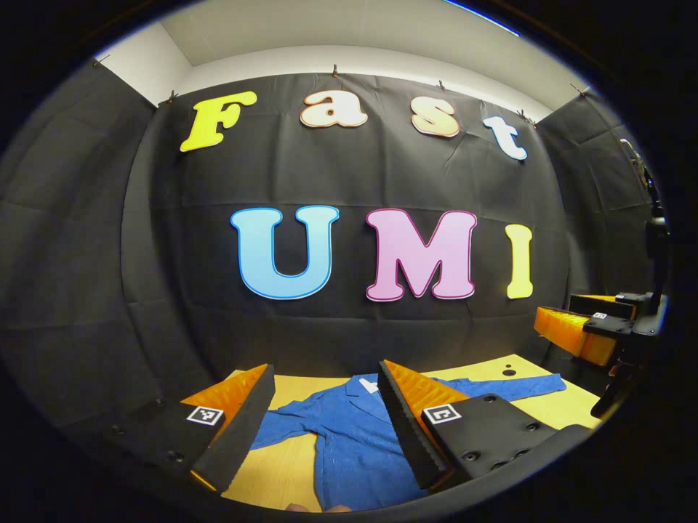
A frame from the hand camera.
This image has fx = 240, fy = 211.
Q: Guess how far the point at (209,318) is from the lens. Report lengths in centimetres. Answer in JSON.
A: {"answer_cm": 69.5}
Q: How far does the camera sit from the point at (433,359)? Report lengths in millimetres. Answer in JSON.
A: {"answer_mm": 724}
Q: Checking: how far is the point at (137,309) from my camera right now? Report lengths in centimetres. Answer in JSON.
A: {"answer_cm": 55.5}
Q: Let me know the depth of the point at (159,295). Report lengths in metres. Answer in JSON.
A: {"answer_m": 0.642}
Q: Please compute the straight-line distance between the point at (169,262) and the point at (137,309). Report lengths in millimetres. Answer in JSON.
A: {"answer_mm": 242}
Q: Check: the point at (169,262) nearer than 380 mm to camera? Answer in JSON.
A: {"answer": false}
